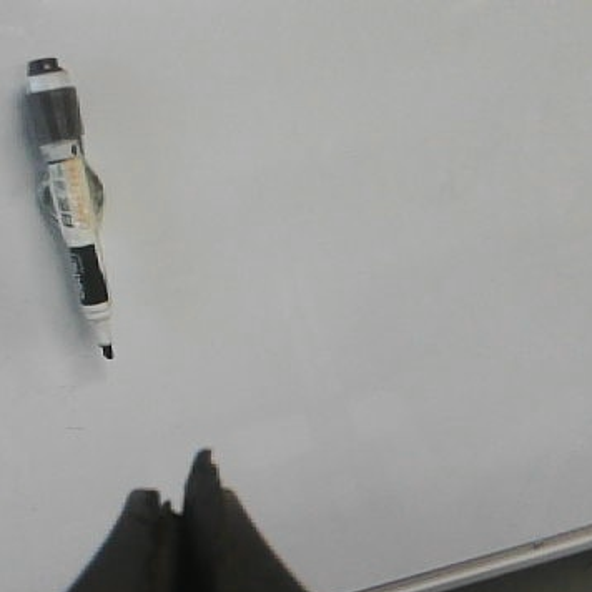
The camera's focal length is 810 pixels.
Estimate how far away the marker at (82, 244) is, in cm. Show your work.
Real size ≈ 13.7 cm
Edge pixels: (43, 58), (106, 357)
Size in pixels = √((106 − 43)² + (357 − 58)²) = 306 px
Distance from the camera = focal length × real size / size in pixels = 810 × 13.7 / 306 = 36.3 cm
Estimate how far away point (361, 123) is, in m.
0.400
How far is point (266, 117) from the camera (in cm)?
39.0
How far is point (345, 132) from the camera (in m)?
0.400
